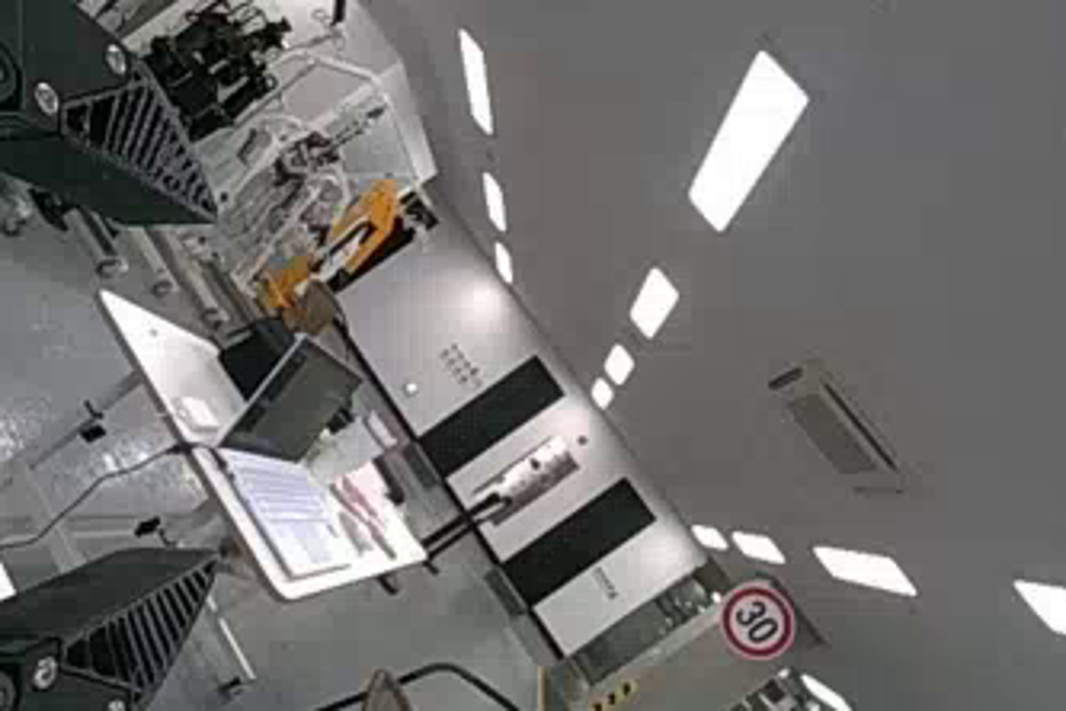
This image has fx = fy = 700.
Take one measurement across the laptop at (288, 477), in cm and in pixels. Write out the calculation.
Real size ≈ 34.9 cm
Opposite edges: (285, 568), (293, 347)
Size in pixels = √((293 - 285)² + (568 - 347)²) = 221 px
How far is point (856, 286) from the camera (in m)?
2.979
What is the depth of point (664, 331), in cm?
549.0
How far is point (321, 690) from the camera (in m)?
2.654
